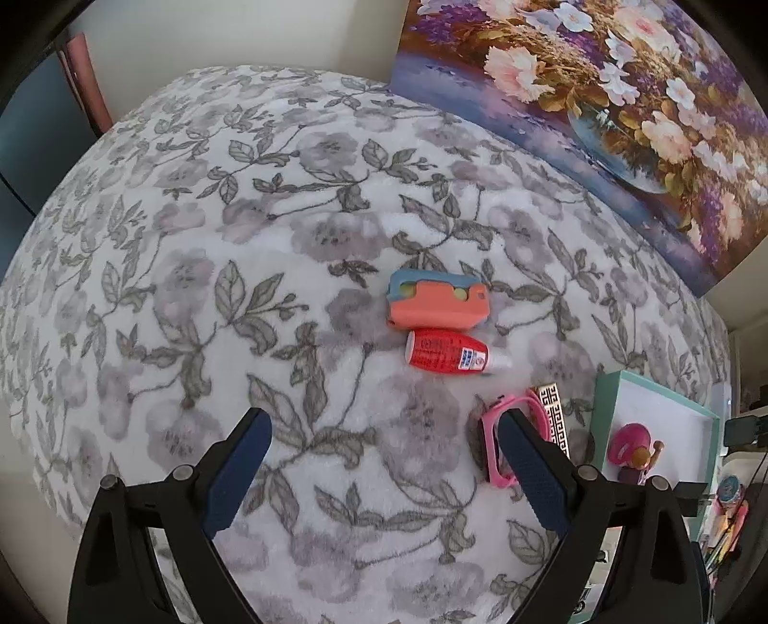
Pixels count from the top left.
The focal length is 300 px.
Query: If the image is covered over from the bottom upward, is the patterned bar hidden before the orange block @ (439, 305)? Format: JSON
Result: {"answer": "yes"}
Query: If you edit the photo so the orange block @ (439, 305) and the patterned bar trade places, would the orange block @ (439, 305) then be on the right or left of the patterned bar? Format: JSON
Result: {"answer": "right"}
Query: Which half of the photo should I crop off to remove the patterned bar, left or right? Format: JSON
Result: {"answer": "right"}
